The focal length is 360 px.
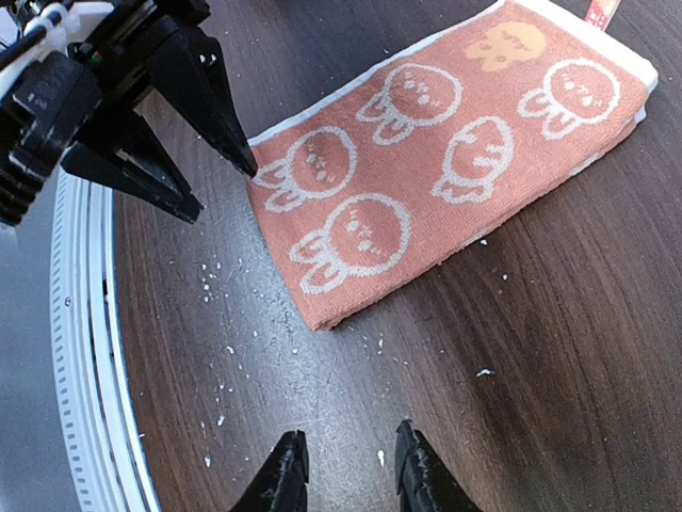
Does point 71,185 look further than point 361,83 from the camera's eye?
Yes

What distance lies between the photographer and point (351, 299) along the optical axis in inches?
7.06

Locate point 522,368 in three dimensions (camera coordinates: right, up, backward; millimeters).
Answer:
(86, -56, -157)

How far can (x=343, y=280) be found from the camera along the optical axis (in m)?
0.183

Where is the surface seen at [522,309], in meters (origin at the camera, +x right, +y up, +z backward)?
(0.088, -0.028, -0.164)

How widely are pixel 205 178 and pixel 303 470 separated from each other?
0.761 feet

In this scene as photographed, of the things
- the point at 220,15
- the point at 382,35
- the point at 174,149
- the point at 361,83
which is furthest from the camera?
the point at 220,15

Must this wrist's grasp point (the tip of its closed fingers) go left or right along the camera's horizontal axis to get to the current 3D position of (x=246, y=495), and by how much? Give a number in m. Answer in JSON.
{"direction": "left", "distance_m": 0.022}

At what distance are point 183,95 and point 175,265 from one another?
15.2cm

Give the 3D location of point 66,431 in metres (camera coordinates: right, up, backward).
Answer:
(-0.273, -0.173, -0.249)

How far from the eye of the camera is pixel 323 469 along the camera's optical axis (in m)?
0.174

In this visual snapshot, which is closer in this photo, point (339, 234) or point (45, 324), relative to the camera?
point (339, 234)

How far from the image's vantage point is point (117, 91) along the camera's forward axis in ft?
0.400

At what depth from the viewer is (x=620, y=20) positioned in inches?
7.12

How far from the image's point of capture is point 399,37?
0.781 ft

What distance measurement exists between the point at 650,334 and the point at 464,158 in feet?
0.454

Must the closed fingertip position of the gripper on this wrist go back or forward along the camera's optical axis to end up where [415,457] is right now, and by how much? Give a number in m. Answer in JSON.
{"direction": "back", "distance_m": 0.018}

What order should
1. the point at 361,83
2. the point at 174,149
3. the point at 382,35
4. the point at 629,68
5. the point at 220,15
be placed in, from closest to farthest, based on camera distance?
the point at 629,68 < the point at 361,83 < the point at 382,35 < the point at 174,149 < the point at 220,15

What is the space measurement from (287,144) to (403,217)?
92 mm

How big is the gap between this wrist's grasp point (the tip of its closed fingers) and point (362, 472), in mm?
97

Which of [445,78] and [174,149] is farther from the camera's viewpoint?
[174,149]

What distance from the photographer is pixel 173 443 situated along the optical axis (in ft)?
0.689

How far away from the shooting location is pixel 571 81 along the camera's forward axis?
16.9 cm

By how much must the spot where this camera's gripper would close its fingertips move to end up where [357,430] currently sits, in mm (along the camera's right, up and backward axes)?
(4, -38, -83)

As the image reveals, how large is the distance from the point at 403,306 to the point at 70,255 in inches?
13.57

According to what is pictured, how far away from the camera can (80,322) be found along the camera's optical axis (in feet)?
0.899

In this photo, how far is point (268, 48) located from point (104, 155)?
20.6 cm
